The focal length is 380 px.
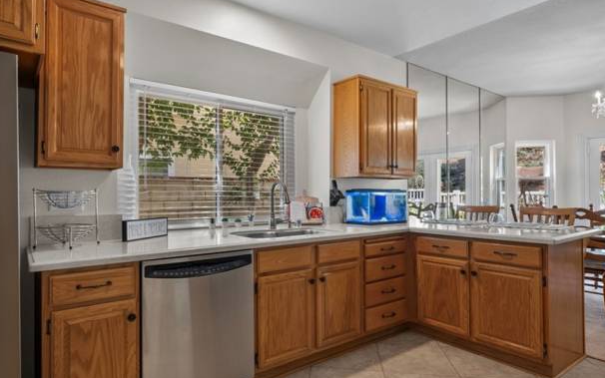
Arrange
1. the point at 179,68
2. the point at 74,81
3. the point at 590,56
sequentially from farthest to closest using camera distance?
the point at 590,56
the point at 179,68
the point at 74,81

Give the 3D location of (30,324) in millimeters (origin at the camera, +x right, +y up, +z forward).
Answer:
(-1478, -737, 1977)

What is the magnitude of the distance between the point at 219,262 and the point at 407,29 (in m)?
2.64

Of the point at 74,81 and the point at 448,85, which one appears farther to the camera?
the point at 448,85

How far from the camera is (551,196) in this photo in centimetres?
597

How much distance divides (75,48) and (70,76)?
6.0 inches

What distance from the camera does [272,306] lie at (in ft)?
7.52

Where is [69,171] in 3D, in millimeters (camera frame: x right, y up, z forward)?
(-1355, 104, 2138)

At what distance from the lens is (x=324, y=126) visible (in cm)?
350

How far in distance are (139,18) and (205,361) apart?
2102mm

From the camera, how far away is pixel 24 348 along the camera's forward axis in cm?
198

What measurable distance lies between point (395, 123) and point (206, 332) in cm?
255

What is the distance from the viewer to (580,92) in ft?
18.8

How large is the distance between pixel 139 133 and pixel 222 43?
0.89m

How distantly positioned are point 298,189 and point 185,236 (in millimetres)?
1370

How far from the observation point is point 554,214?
3.78 metres

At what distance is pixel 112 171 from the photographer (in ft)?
7.56

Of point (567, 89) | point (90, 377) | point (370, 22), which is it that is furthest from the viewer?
point (567, 89)

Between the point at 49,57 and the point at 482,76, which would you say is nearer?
the point at 49,57

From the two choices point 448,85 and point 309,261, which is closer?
point 309,261

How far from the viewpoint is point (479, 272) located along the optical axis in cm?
269

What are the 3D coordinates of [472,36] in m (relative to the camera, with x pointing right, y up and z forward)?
(1.57, 1.42, 3.68)

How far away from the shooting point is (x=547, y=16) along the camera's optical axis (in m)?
3.29
